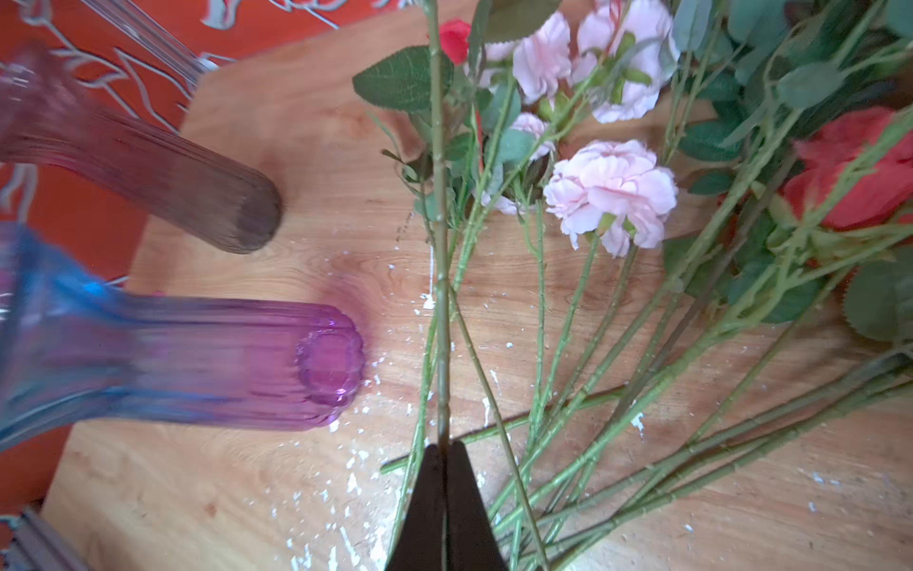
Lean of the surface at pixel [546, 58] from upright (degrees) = 20
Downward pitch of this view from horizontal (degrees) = 64
